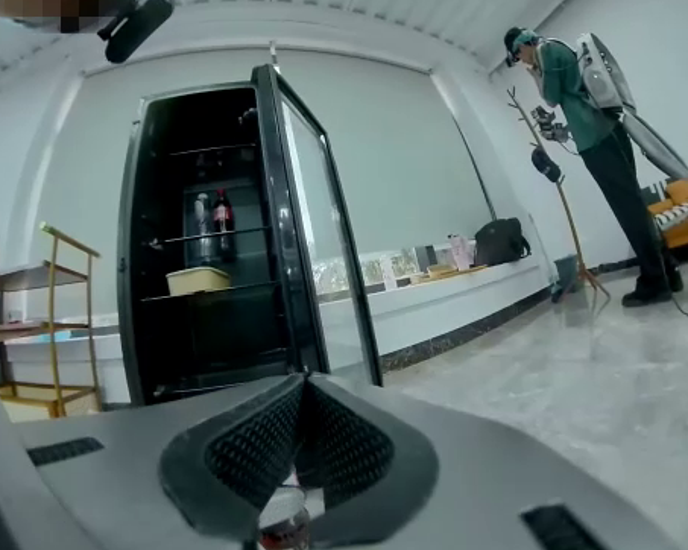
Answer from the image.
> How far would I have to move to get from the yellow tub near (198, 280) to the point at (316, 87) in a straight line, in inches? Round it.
~71 inches
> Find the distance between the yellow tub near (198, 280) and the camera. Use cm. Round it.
I'd say 41 centimeters.
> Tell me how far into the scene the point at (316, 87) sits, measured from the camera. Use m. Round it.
Around 1.45 meters.
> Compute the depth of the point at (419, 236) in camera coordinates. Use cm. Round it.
Its depth is about 153 centimeters.
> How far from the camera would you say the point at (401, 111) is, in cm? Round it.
That's 171 centimeters.
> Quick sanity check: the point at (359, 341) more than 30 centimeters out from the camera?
Yes.
